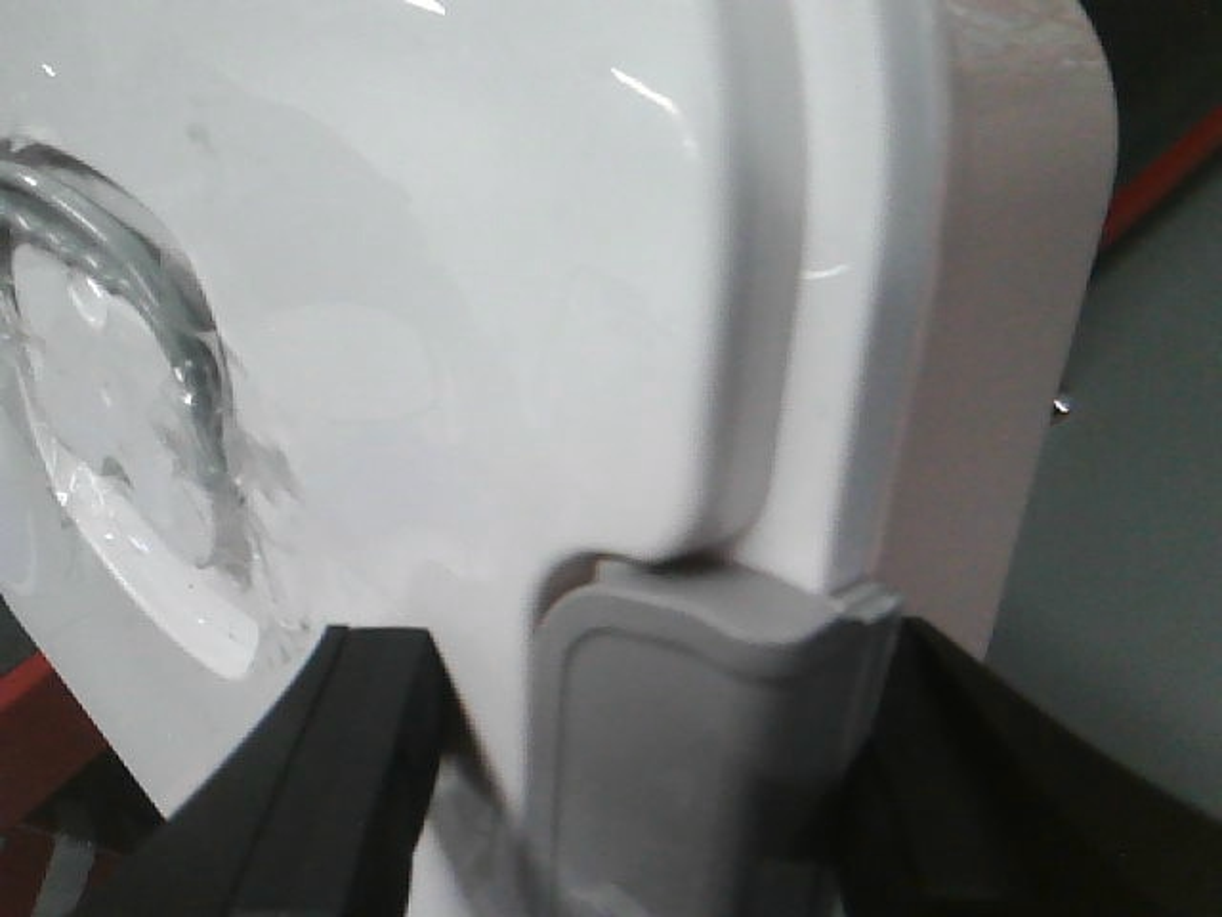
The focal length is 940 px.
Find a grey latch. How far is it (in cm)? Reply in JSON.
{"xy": [707, 698], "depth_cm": 8.1}
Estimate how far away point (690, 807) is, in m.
0.09
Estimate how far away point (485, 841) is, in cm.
11.8
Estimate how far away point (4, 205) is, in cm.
15.2
